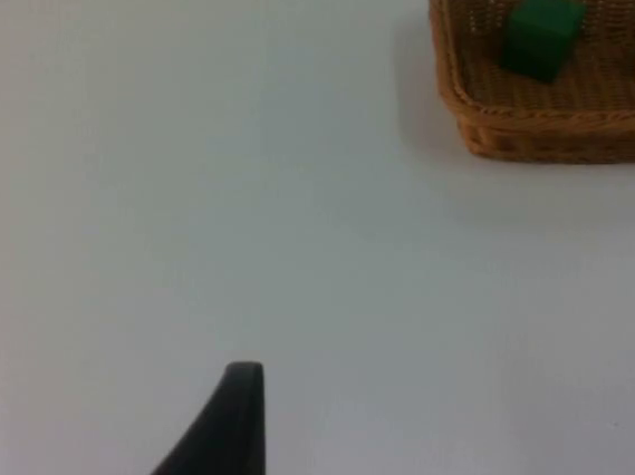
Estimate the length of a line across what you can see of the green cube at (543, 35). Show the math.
Actual size ≈ 5.4 cm
Opposite edges: (506, 23), (572, 45)
Apparent size = √((572 − 506)² + (45 − 23)²) = 70 px
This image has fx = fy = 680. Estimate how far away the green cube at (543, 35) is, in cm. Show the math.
Depth = focal length × actual size ÷ apparent size = 680 × 5.4 ÷ 70 = 52.5 cm
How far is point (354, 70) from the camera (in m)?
0.624
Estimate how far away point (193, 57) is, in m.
0.651
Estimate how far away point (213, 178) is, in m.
0.547
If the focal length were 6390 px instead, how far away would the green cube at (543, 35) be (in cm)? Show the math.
Depth = focal length × actual size ÷ apparent size = 6390 × 5.4 ÷ 70 = 492.9 cm
